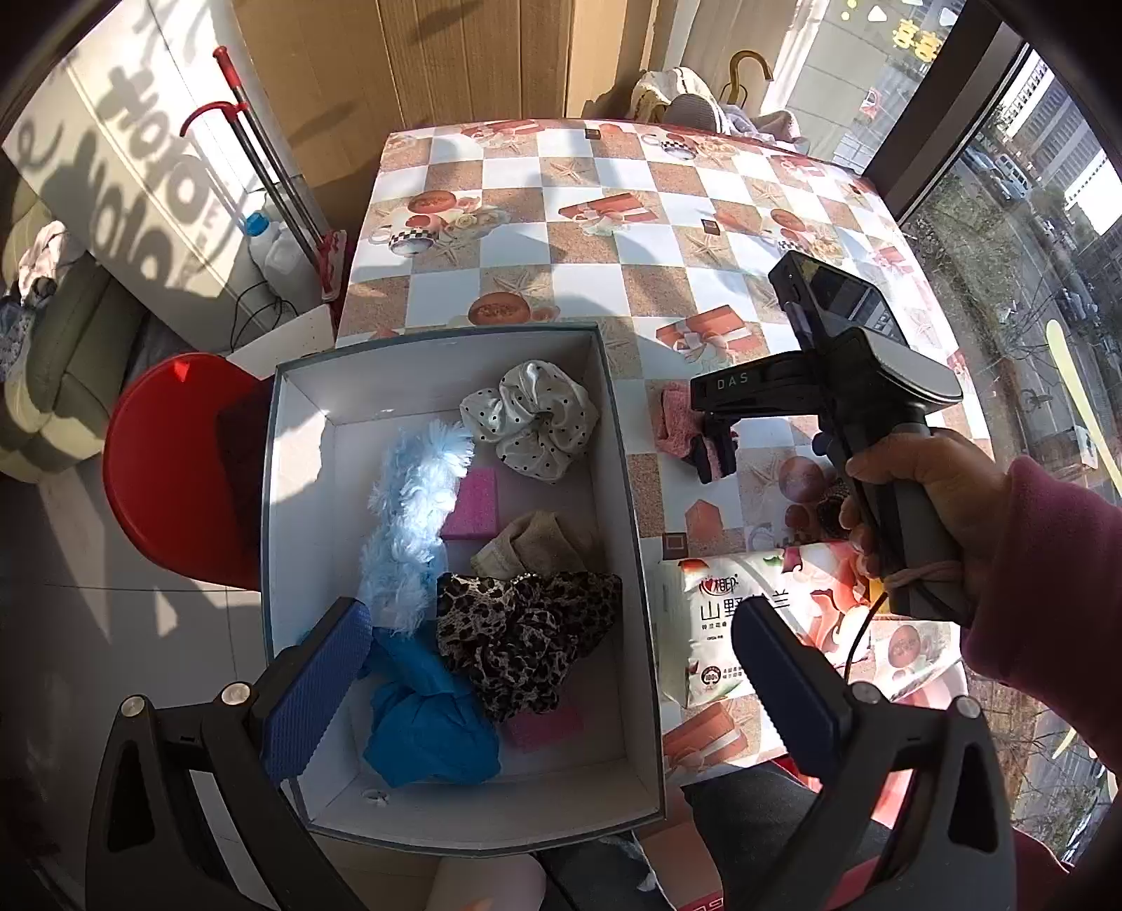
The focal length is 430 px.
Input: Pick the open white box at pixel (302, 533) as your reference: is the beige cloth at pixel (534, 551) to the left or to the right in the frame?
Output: Right.
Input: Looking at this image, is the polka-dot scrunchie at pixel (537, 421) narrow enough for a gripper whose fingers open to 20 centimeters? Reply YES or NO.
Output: YES.
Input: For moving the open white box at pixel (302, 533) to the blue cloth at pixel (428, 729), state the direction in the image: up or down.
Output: Down.
